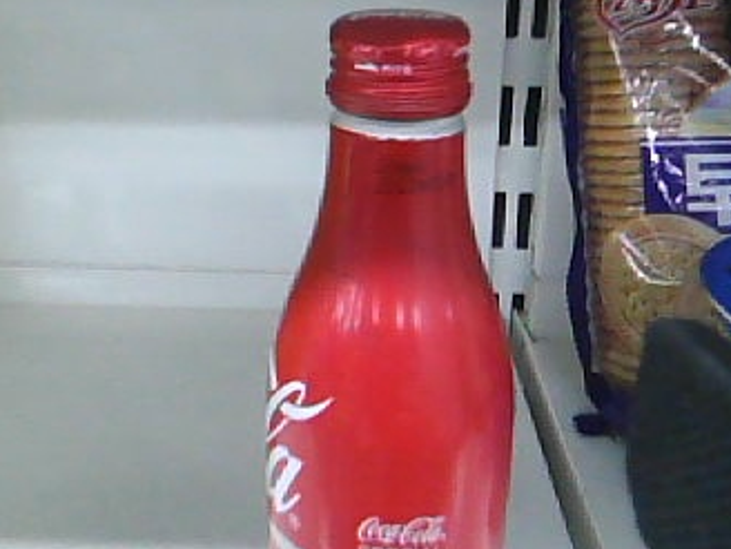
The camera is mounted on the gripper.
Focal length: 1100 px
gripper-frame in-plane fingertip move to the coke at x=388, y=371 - Right by 2 centimeters and down by 6 centimeters
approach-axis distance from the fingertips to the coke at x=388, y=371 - 9 centimeters
